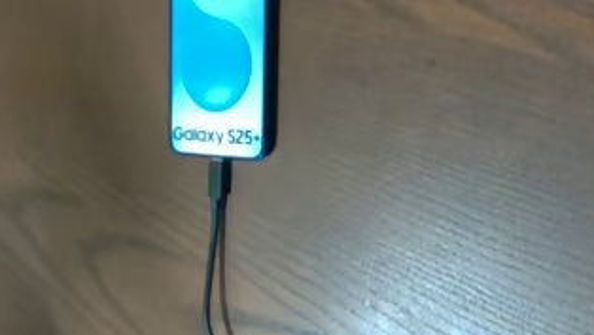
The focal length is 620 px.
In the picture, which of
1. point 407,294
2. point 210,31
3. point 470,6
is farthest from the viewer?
point 210,31

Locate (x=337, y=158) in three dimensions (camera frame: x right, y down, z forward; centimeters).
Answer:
(2.3, -0.5, 33.9)

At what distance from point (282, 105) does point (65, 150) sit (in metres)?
0.195

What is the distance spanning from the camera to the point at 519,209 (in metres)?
0.289

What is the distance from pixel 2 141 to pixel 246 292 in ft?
0.848

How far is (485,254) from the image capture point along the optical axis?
300 millimetres

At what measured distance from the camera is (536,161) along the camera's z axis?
284mm

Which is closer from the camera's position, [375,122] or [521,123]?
[521,123]

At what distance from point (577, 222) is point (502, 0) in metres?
0.108

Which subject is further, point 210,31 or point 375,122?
point 210,31

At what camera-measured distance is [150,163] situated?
41.4 centimetres

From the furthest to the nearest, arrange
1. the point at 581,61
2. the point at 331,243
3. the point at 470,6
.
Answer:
1. the point at 331,243
2. the point at 470,6
3. the point at 581,61

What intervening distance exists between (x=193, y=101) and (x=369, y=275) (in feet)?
0.495

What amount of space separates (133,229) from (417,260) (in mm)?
207

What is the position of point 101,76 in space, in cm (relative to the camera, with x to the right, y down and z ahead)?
(-13.7, -6.3, 43.4)

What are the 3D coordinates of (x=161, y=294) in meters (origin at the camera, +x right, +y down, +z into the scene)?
(-0.092, 0.087, 0.418)

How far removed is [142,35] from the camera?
410 mm

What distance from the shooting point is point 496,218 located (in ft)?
0.970

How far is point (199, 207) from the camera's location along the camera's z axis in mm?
394

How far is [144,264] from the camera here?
424 millimetres

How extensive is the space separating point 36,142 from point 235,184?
0.192 metres

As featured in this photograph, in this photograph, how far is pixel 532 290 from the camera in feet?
0.946

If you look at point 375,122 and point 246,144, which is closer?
point 375,122
